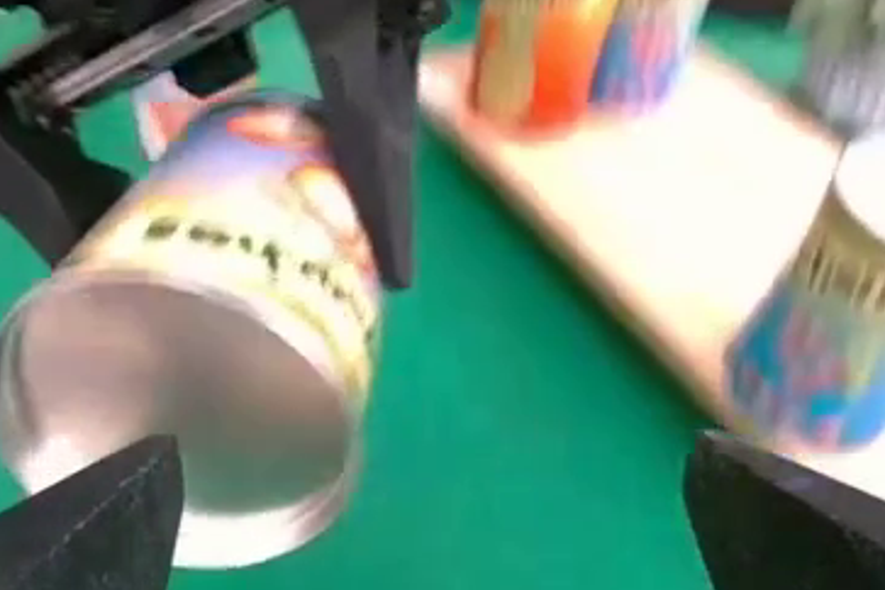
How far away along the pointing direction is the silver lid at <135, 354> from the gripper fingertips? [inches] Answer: 1.2in
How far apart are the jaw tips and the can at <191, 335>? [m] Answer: 0.051m
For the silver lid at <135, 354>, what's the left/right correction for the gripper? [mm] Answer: 52mm left
